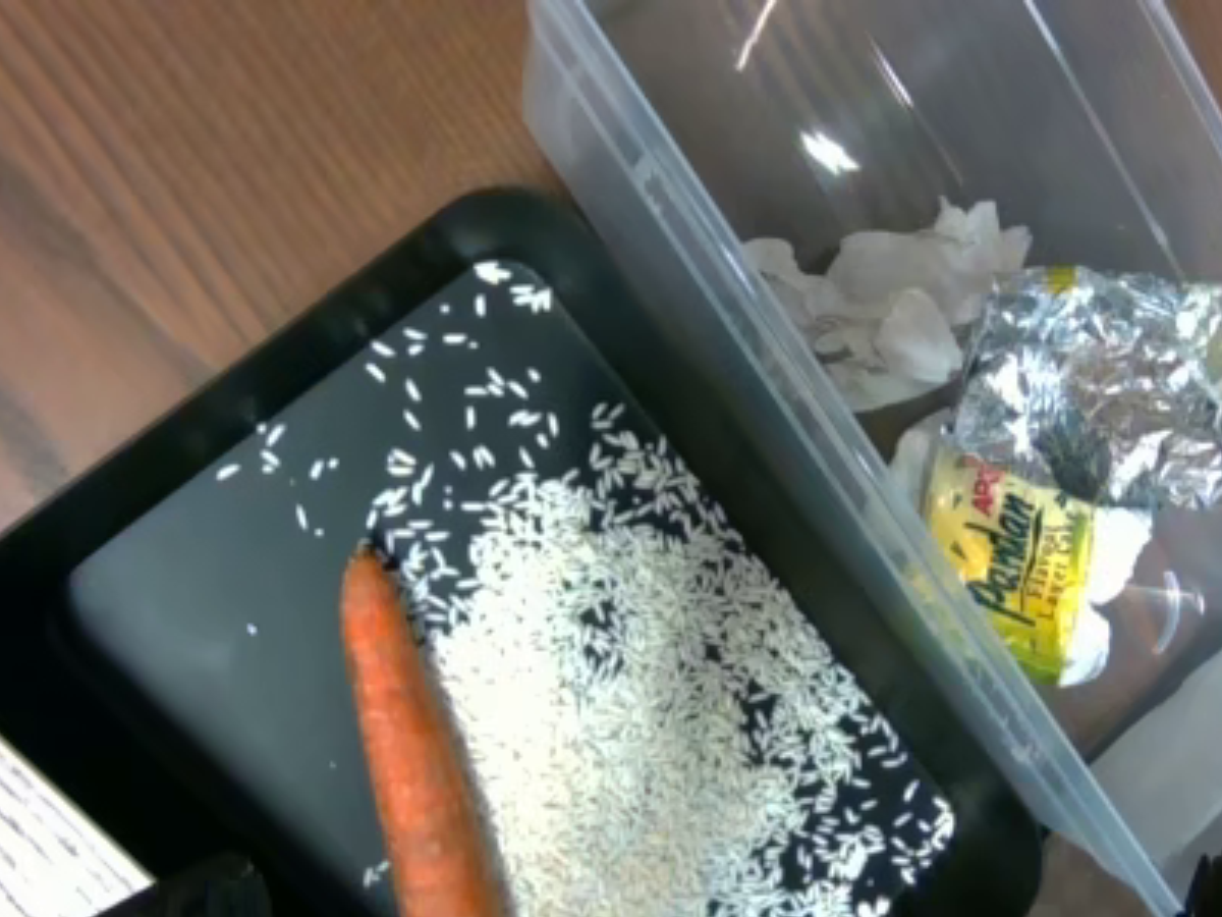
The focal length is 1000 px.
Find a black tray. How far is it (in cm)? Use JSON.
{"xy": [123, 759], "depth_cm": 26.7}
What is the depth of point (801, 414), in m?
0.241
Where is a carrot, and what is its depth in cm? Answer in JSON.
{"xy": [429, 820], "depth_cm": 27.2}
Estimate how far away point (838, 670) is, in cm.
33.1
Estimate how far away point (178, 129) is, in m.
0.268
